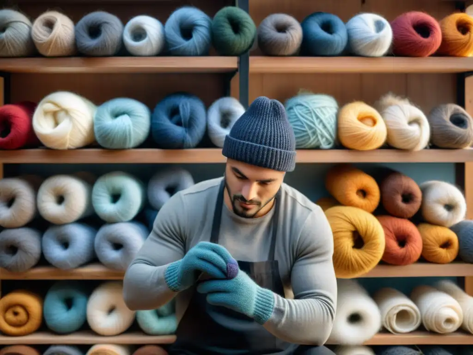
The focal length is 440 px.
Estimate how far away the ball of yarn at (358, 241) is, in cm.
164.9
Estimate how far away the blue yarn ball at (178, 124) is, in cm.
166.5
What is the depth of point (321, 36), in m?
1.692
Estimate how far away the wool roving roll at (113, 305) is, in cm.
173.1
